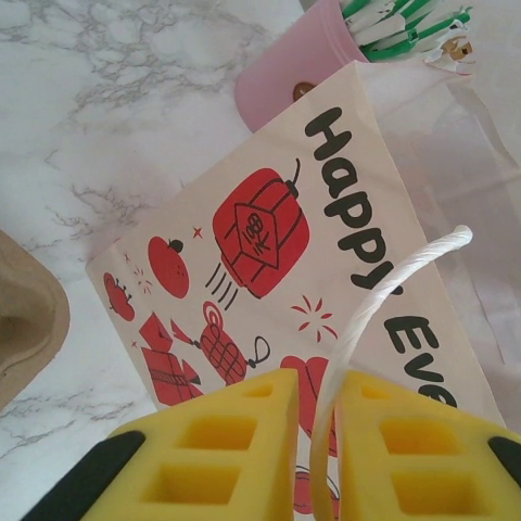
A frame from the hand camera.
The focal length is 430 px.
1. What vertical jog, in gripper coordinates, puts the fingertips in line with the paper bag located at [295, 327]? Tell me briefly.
It's 4.7 cm down.
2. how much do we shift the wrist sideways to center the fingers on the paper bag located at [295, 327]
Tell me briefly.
Close to 1.1 cm left.
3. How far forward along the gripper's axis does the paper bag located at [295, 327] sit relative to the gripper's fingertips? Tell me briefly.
Still 8.1 cm.
